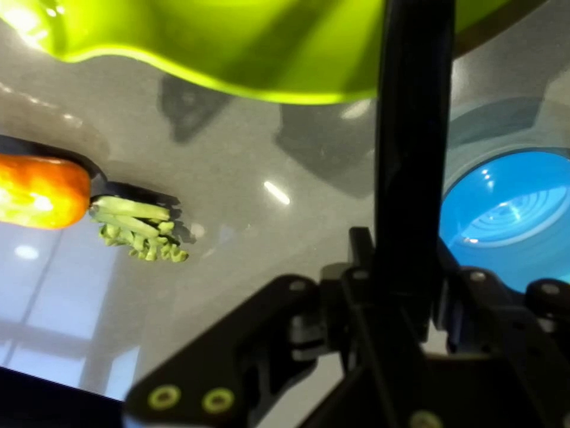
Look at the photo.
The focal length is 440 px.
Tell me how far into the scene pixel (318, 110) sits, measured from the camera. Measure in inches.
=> It's roughly 9.9 in from the lens.
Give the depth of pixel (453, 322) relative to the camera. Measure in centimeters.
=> Depth: 12.8 cm.
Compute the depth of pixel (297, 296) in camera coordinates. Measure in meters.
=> About 0.115 m from the camera.
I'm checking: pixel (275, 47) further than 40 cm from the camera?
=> No
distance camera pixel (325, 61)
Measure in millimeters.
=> Roughly 147 mm from the viewpoint.
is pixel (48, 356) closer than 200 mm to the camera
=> No
